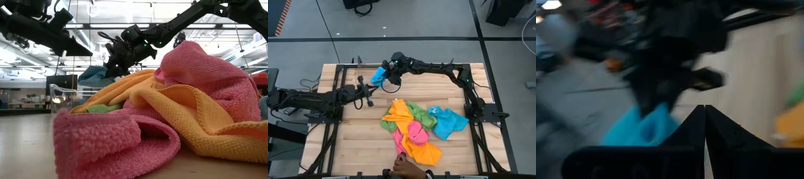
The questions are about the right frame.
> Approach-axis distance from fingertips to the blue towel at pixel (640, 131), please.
The forward offset of the blue towel at pixel (640, 131) from the gripper's fingertips along the gripper's axis is 46 millimetres.
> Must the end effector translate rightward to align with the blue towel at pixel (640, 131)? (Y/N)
N.
